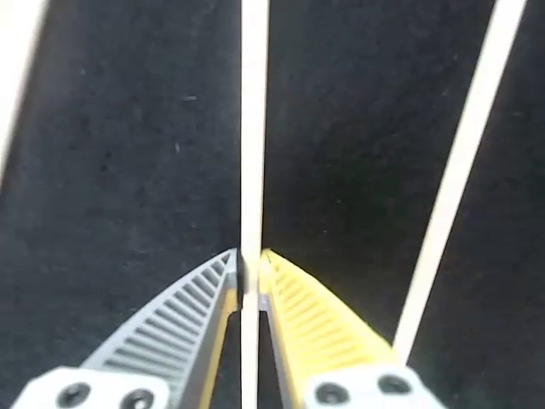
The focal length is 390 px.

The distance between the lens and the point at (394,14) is 0.08 meters.
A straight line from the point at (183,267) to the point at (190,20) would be 0.07 meters long.
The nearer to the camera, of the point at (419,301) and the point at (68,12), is the point at (68,12).
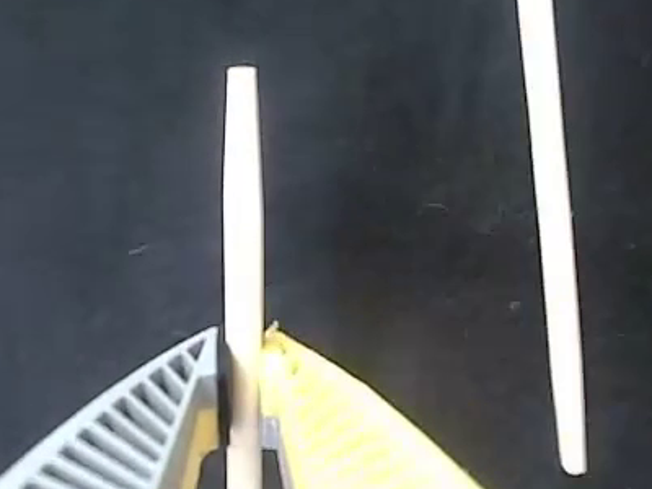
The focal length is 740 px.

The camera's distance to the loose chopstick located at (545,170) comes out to 0.15 meters.
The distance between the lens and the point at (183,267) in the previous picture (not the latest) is 0.12 meters.
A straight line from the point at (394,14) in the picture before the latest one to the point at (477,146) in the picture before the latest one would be 0.04 meters long.
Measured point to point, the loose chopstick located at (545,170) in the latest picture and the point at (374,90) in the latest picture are 0.04 meters apart.
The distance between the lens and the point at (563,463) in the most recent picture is 0.16 meters.
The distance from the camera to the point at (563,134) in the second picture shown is 0.15 meters.
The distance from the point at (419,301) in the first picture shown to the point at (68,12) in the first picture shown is 0.12 meters.
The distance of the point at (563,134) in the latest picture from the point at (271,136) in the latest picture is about 0.06 meters.
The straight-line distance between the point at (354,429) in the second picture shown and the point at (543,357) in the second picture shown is 0.07 meters.
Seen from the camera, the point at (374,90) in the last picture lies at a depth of 0.15 meters.
